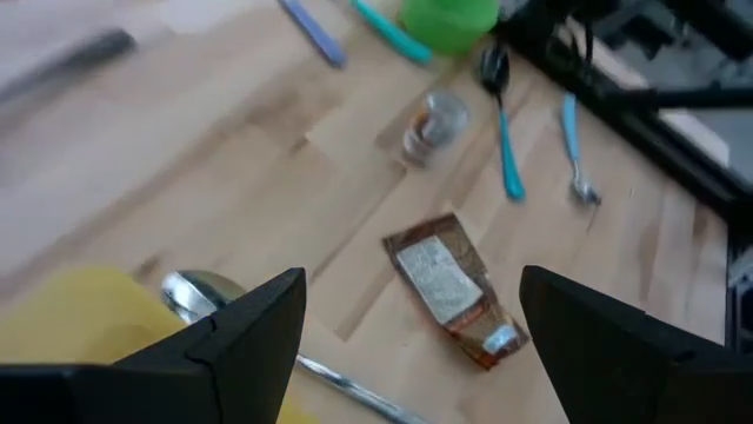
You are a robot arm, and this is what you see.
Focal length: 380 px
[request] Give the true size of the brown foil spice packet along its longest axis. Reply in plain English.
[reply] Based on the photo, the length of the brown foil spice packet is estimated at 119mm.
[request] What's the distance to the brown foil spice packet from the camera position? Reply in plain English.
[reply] The brown foil spice packet is at a depth of 309mm.
